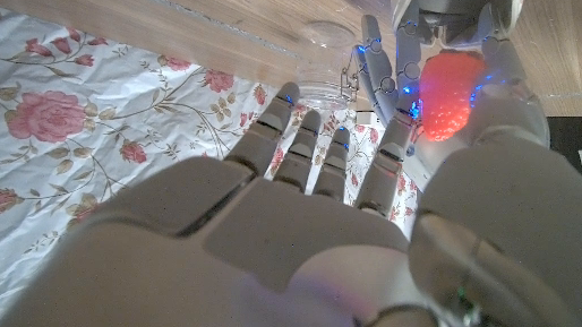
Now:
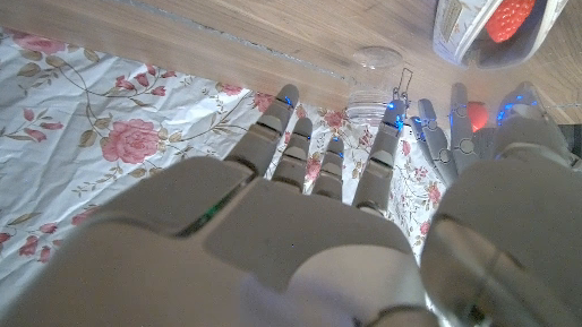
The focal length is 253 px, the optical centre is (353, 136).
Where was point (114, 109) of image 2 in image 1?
[24, 77]
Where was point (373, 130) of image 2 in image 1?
[339, 116]
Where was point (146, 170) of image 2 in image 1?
[69, 150]
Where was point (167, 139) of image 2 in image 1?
[96, 116]
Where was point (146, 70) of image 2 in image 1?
[67, 35]
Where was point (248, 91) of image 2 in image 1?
[198, 66]
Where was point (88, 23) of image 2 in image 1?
out of view
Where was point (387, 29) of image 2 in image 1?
[333, 1]
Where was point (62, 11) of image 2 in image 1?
out of view
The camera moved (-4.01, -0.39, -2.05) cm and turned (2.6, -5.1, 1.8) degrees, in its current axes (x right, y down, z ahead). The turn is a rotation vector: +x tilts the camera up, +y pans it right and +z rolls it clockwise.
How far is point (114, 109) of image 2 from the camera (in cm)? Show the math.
In image 1: (24, 77)
Lens distortion: small
Corrected for the turn = (24, 77) rotated by (-2.6, 5.1, -1.8) degrees = (79, 103)
Shift in x = 79 − 114 = -35 px
Pixels from centre = 79 − 353 = -274 px
Depth = (focal length × move right − pixels from centre × move ahead) / shift = (253 × (-4.01) − (-274) × (-2.05)) / (-35) = (-1014.53 − 561.7) / (-35) = -1576.23 / (-35) = 45.0 cm
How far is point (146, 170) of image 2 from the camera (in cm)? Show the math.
In image 1: (69, 150)
Lens distortion: small
Corrected for the turn = (69, 150) rotated by (-2.6, 5.1, -1.8) degrees = (115, 168)
Shift in x = 115 − 146 = -31 px
Pixels from centre = 115 − 353 = -238 px
Depth = (focal length × move right − pixels from centre × move ahead) / shift = (253 × (-4.01) − (-238) × (-2.05)) / (-31) = (-1014.53 − 487.9) / (-31) = -1502.43 / (-31) = 48.5 cm
